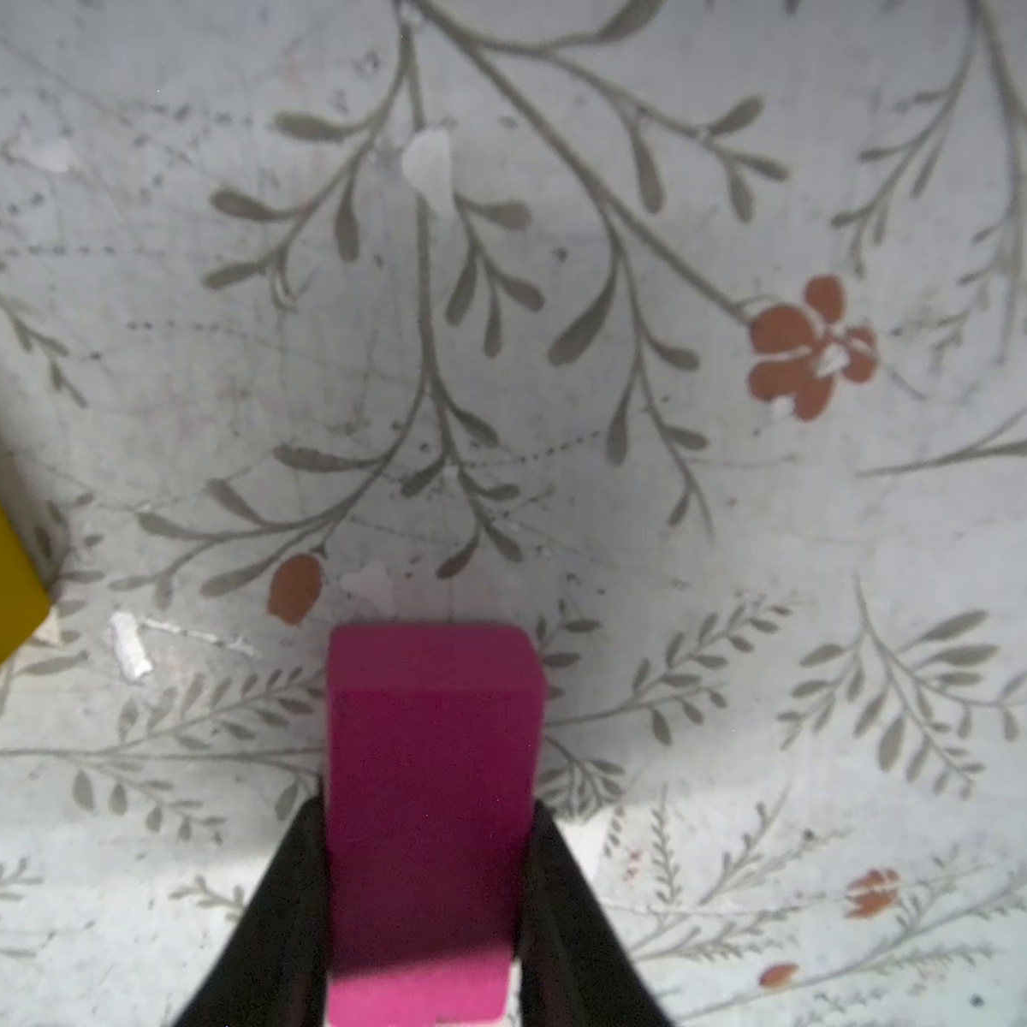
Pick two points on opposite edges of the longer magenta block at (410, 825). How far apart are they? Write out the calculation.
True size ~ 2.8 cm
Endpoints: (326, 824), (529, 827)
Size in pixels = sqrt((529 - 326)**2 + (827 - 824)**2) = 203 px
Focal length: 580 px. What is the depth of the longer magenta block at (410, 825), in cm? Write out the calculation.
Distance = focal length * true size / size in pixels = 580 * 2.8 / 203 = 8.0 cm
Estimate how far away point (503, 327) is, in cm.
7.7
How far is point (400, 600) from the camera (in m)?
0.09
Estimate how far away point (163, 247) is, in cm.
7.0
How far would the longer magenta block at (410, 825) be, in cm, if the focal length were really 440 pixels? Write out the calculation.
Distance = focal length * true size / size in pixels = 440 * 2.8 / 203 = 6.1 cm
